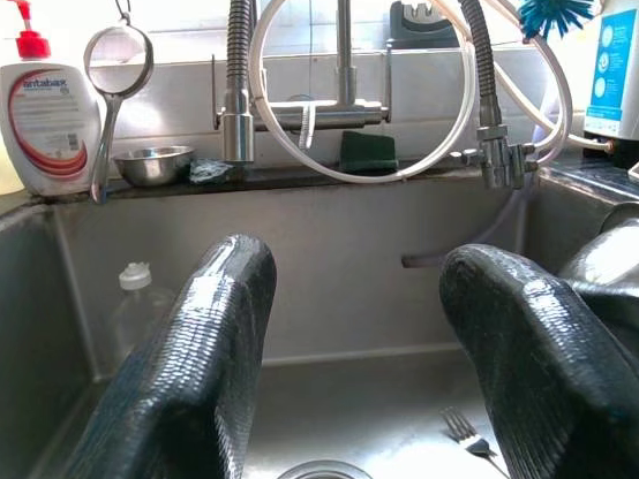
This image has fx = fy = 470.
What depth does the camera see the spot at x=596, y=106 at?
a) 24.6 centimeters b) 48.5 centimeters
b
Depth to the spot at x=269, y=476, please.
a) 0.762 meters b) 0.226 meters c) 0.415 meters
c
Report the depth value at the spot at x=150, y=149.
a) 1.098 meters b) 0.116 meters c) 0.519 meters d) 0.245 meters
c
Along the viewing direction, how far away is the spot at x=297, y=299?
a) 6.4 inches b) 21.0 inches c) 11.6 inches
b
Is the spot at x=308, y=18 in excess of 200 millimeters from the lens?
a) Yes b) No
a
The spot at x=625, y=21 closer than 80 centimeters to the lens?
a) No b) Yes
b
